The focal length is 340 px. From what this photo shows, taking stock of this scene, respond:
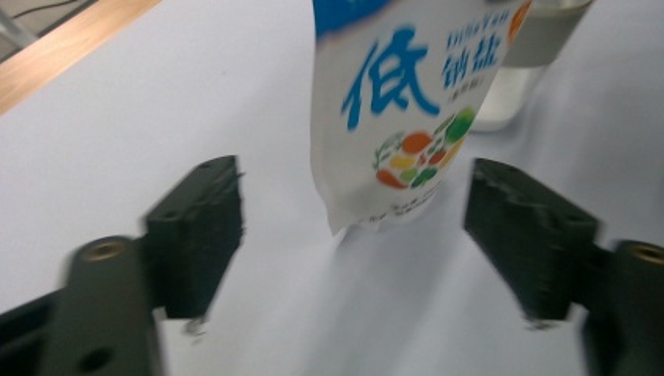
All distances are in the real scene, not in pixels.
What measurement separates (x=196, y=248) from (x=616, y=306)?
0.080 metres

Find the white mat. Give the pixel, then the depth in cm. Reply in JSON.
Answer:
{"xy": [118, 133], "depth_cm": 27.4}

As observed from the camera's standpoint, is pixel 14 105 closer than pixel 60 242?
No

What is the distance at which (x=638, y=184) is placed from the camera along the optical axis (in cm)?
23.5

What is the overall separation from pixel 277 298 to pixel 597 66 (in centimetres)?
32.2

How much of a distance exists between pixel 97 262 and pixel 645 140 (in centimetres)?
34.0

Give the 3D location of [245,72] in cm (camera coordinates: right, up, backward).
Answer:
(-7.7, 10.2, -30.0)

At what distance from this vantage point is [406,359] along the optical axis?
0.191 m

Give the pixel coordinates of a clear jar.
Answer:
(520, 63)

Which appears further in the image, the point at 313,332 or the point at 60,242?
the point at 60,242

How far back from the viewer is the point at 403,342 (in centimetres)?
19.5

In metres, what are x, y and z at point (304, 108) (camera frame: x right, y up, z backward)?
(-0.023, 0.065, -0.278)

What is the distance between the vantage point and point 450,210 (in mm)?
232

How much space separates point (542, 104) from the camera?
0.271 metres

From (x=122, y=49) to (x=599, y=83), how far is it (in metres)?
0.426

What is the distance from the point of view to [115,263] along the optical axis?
6.5 centimetres

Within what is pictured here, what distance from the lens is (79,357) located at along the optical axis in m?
0.047

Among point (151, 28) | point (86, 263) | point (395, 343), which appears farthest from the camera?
point (151, 28)

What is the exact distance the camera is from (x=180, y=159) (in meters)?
0.260
